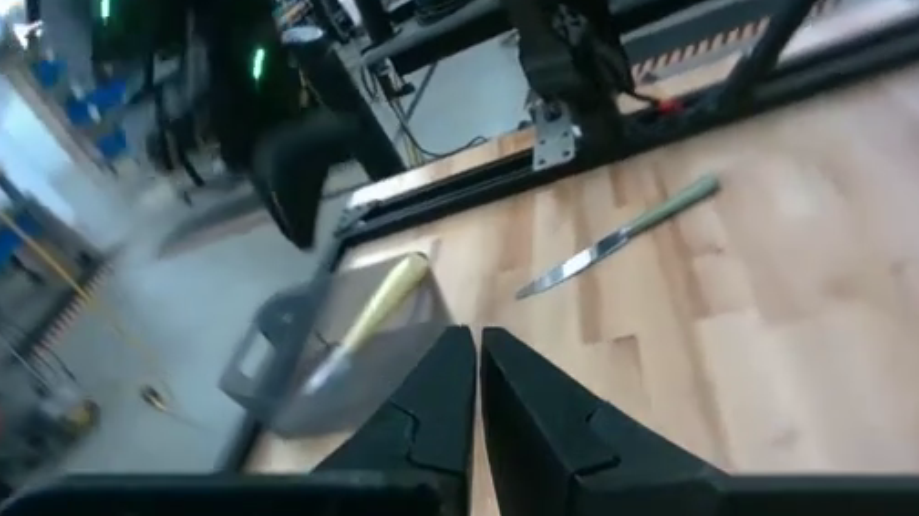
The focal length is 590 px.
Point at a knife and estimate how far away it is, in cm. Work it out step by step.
Position in the image: (706, 185)
Endpoints: (523, 298), (717, 179)
Apparent span = √((717 - 523)² + (298 - 179)²) = 228 px
True span ≈ 21.7 cm
Depth = focal length × true span / apparent span = 590 × 21.7 / 228 = 56.2 cm
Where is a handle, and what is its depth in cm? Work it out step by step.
Position in the image: (411, 268)
Endpoints: (338, 350), (424, 255)
Apparent span = √((424 - 338)² + (350 - 255)²) = 128 px
True span ≈ 11.8 cm
Depth = focal length × true span / apparent span = 590 × 11.8 / 128 = 54.4 cm
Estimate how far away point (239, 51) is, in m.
0.354
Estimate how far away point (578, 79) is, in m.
0.615
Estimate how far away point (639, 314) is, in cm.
47.5
